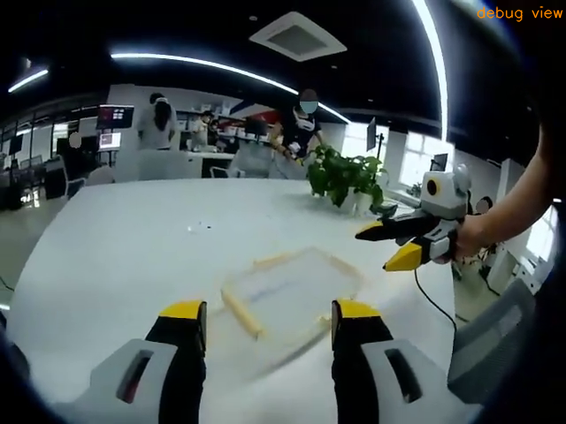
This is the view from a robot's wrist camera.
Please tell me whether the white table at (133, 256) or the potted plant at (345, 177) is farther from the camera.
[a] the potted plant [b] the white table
a
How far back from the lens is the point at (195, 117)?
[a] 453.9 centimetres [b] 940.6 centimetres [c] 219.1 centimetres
a
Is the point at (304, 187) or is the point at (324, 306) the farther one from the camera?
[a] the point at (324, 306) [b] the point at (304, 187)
b
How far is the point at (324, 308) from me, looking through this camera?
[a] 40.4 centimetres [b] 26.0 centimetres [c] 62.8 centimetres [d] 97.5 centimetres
b
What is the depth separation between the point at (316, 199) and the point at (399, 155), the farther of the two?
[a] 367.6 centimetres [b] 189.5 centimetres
a
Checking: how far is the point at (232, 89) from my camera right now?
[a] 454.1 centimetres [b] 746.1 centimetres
a
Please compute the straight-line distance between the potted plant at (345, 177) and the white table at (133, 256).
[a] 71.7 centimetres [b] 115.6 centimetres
a
